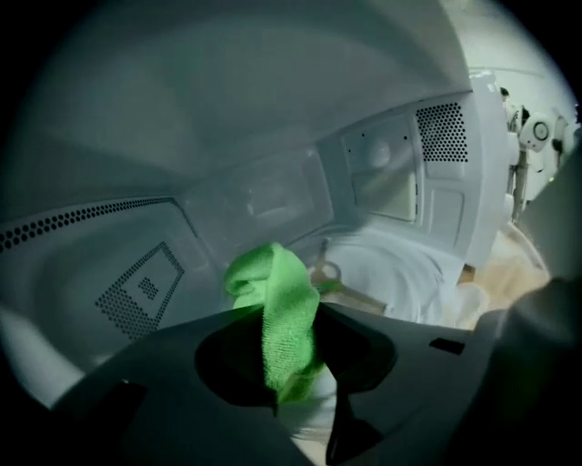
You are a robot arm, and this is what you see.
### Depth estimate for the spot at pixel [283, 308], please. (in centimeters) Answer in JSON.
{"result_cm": 8.6}

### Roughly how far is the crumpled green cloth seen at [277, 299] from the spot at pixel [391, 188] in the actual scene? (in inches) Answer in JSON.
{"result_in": 7.8}

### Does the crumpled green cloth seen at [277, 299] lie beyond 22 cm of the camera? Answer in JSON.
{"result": false}

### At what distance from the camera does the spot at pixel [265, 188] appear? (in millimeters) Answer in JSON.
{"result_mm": 251}

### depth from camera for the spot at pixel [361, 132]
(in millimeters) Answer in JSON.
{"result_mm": 162}

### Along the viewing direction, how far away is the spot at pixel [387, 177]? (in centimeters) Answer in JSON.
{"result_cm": 16.0}

